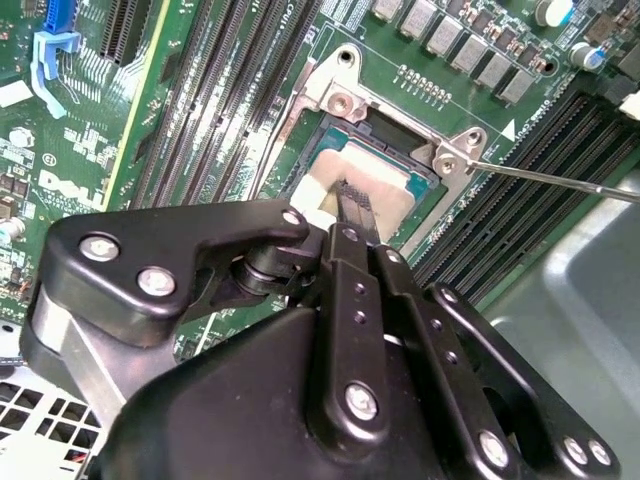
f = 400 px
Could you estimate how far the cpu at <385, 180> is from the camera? 0.149 m
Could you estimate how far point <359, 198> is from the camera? 0.149 m
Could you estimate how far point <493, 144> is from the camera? 0.149 m
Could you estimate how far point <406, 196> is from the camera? 0.153 m
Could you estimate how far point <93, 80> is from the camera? 0.137 m
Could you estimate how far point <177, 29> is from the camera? 0.114 m
